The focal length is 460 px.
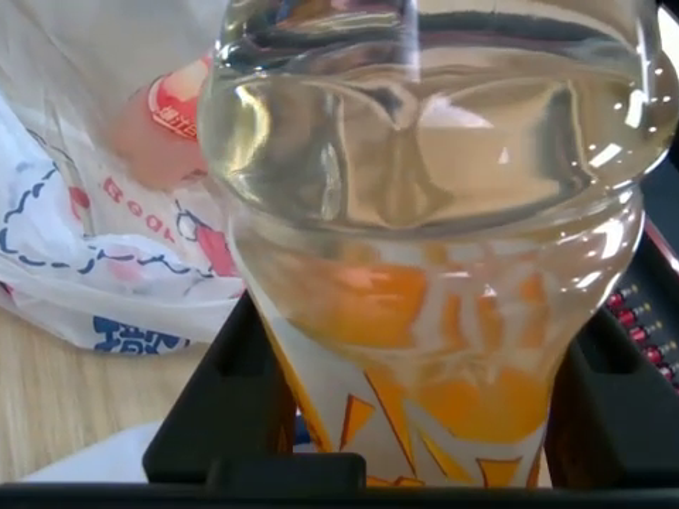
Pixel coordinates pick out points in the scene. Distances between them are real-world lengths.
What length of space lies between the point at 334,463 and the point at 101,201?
24.8 cm

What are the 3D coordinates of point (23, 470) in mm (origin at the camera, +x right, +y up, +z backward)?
(-104, -71, -162)

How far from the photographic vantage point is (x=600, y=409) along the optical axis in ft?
0.226

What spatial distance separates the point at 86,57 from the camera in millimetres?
318

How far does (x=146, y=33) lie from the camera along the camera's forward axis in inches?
12.96

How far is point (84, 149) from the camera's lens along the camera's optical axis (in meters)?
0.277

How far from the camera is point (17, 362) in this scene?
0.587ft

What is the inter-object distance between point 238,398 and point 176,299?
0.134 metres

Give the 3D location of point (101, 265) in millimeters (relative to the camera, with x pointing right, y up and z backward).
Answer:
(-87, -4, -179)

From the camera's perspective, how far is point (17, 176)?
0.606 ft

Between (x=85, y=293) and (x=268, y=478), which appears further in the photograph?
(x=85, y=293)

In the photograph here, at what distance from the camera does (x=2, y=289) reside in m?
0.177

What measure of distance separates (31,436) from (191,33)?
272mm

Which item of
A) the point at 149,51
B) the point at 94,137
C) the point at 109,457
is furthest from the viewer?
the point at 149,51

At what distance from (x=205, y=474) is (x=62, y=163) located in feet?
0.796

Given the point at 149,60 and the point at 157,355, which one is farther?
the point at 149,60

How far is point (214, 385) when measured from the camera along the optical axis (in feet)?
0.262

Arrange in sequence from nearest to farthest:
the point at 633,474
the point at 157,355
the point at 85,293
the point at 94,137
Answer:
the point at 633,474
the point at 85,293
the point at 157,355
the point at 94,137

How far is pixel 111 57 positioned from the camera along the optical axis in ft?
1.071

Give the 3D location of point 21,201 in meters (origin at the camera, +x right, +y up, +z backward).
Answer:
(-0.116, 0.019, -0.179)

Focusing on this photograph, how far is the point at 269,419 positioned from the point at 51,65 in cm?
30.0

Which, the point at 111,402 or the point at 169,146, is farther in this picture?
the point at 169,146

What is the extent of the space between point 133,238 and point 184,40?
7.97 inches
